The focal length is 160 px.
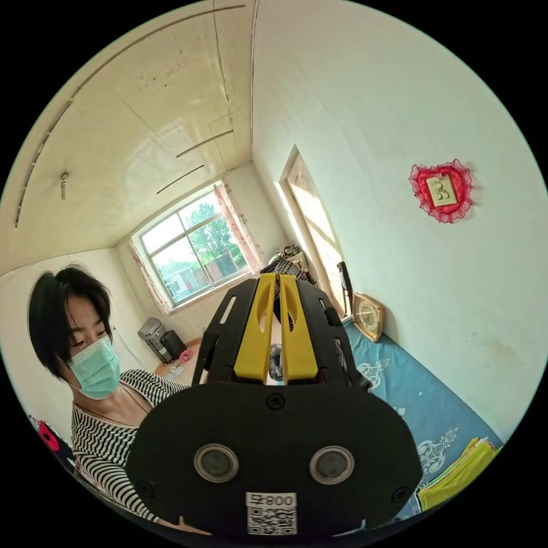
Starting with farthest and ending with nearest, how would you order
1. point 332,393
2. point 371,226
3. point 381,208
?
1. point 371,226
2. point 381,208
3. point 332,393

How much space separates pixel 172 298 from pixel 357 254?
4915 mm

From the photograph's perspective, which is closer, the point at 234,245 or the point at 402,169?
the point at 402,169

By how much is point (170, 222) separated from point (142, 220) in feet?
2.906

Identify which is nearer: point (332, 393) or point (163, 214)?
point (332, 393)

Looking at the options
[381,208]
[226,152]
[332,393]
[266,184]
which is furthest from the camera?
[266,184]

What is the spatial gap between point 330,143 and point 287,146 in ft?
2.793

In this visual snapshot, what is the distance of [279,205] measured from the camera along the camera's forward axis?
10.655ft

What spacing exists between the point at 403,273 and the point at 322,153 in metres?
1.155

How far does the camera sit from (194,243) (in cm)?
404.1

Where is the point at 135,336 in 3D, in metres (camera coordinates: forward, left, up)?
(3.274, 3.887, -1.578)

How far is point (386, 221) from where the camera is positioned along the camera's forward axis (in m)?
0.858

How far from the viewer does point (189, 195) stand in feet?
11.472

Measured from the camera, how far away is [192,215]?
3.840 m

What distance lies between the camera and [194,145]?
1.966 meters

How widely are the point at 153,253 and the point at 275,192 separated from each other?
381.6 cm

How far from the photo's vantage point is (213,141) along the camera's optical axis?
2.109 m

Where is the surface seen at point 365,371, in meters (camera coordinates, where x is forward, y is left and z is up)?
(1.184, -0.801, -0.833)

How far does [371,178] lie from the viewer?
78.4 cm

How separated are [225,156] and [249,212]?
4.721 ft

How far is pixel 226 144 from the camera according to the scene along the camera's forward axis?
2.367 metres

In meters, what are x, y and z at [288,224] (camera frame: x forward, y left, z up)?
(3.277, -0.259, 1.149)

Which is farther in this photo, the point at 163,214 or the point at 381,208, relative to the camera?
the point at 163,214
